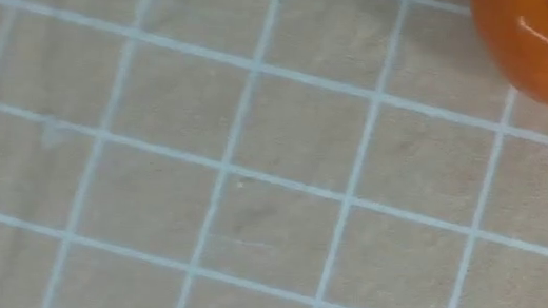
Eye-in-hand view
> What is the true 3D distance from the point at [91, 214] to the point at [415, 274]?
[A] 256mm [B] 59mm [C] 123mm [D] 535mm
[C]
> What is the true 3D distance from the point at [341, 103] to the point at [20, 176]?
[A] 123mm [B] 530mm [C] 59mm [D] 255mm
[A]
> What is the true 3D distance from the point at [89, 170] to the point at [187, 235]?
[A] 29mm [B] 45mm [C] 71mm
[B]
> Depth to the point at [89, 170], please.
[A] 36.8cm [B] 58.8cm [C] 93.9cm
[A]
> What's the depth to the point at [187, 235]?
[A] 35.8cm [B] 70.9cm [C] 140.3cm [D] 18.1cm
[A]
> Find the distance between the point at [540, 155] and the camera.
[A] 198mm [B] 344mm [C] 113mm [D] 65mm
[B]
